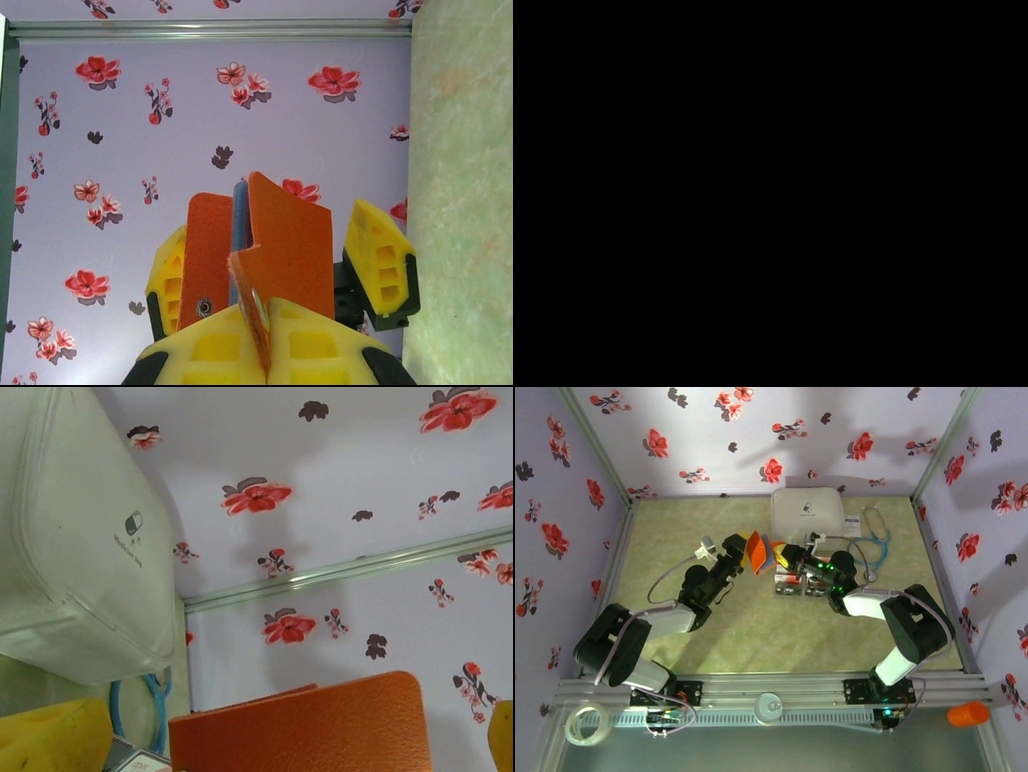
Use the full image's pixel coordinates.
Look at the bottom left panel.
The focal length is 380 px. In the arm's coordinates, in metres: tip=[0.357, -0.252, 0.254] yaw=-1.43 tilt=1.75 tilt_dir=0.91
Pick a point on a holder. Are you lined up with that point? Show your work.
Holder: at (304, 742)
Going straight down, the gripper lands at: (295, 696)
Error right in the image ≈ 0.011 m
Error up in the image ≈ 0.000 m
Image right, in the arm's axes = (cos(yaw), sin(yaw)) = (cos(-1.43), sin(-1.43)) = (0.140, -0.990)
Image up, in the arm's axes = (-sin(yaw), cos(yaw)) = (0.990, 0.140)
Move = error right * image right + error up * image up = 0.011 * (0.140, -0.990) + 0.000 * (0.990, 0.140) = (0.002, -0.011) m
New position = tip + move = (0.357, -0.252) + (0.002, -0.011) = (0.359, -0.263) m
Length of the move = sqrt(0.002^2 + (-0.011)^2) = 0.011 m
Lined up (within 0.02 m)? 0.011 < 0.02, so yes
